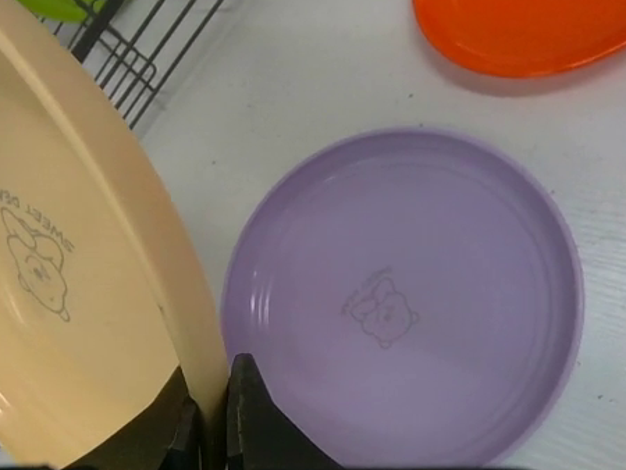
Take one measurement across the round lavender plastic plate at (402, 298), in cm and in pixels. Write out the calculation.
Real span: about 19.5 cm
Opposite edges: (287, 175), (537, 425)
Span in the image = sqrt((537 - 287)^2 + (425 - 175)^2) = 354 px
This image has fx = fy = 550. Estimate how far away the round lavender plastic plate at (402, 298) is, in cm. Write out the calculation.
Distance = focal length * real span / span in the image = 550 * 19.5 / 354 = 30.3 cm
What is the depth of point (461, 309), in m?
0.301
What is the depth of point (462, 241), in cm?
30.2
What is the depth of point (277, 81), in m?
0.395
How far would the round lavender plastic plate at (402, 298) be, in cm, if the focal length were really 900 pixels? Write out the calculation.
Distance = focal length * real span / span in the image = 900 * 19.5 / 354 = 49.6 cm
